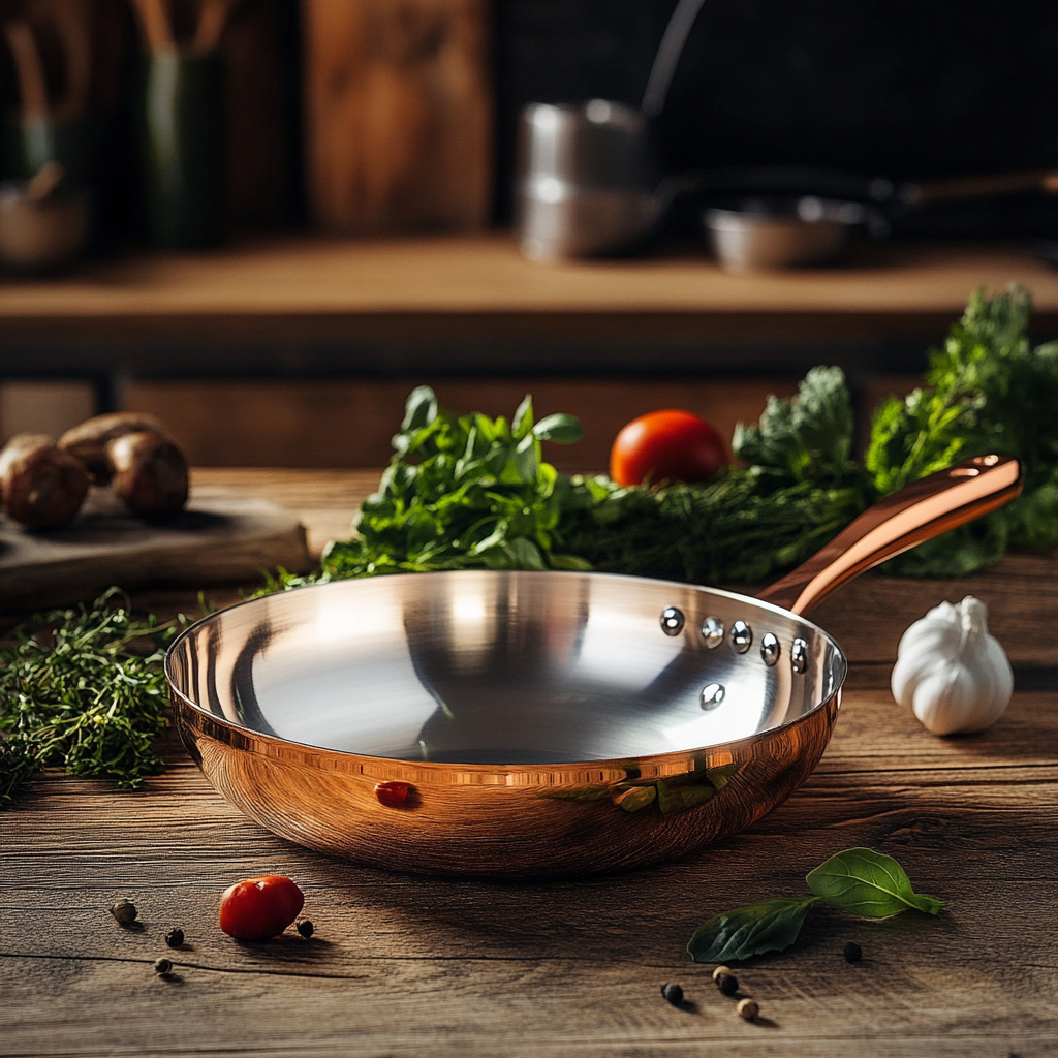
Lengthwise, the red tomato located at (666, 449) comes in at around 6.4 cm.
The red tomato located at (666, 449) lies at roughly 112.6 cm from the camera.
In terms of distance to the camera, between the stainless steel pot located at (533, 704) and the basil leaf sprig located at (463, 496) the larger belongs to the basil leaf sprig.
